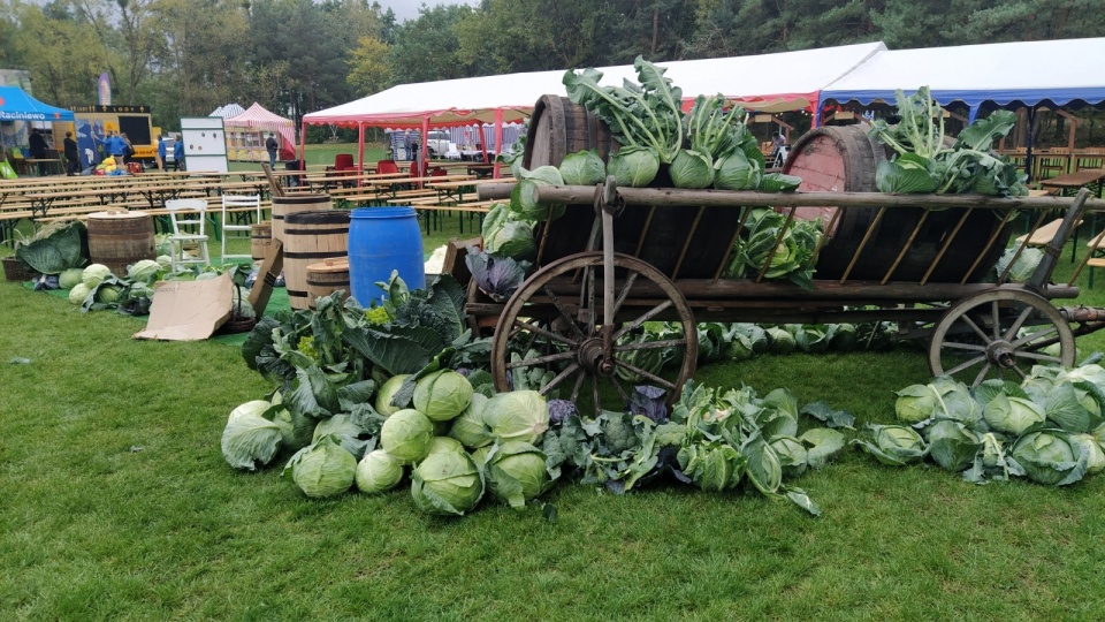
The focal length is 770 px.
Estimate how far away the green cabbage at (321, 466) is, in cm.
337.5
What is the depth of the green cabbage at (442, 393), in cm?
341.0
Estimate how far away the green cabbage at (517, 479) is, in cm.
327.5
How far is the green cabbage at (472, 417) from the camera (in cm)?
346.9
